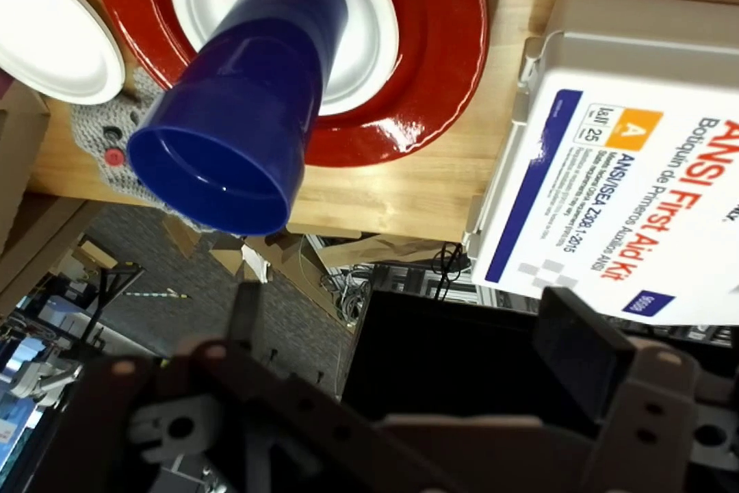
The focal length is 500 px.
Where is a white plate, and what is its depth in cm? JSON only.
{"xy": [43, 38], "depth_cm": 42.3}
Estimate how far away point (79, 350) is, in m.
3.890
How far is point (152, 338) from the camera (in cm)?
562.0
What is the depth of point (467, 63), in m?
0.295
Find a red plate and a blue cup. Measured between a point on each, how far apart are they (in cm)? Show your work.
Red plate: pixel (368, 135), depth ≈ 38.0 cm
Blue cup: pixel (210, 182), depth ≈ 29.6 cm
Gap across the image ≈ 11.3 cm
Depth gap = 38.0 − 29.6 = 8.4 cm
Total distance = √(gap across the image² + depth gap²) = √(11.3² + 8.4²) = 14.1 cm
